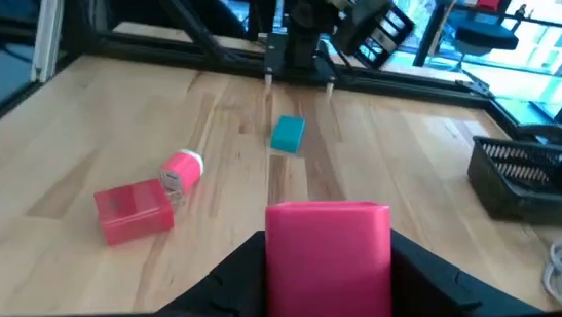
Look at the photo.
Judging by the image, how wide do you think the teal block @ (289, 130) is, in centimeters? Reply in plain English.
Side to side, the width of the teal block @ (289, 130) is about 3.6 centimeters.

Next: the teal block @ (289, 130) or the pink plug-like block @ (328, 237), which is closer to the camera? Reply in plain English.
Depth-wise, of the teal block @ (289, 130) and the pink plug-like block @ (328, 237), the nearer is the pink plug-like block.

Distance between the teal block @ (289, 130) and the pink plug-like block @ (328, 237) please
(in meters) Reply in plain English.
A string stretched from the teal block @ (289, 130) to the pink plug-like block @ (328, 237) would measure 0.371 meters.

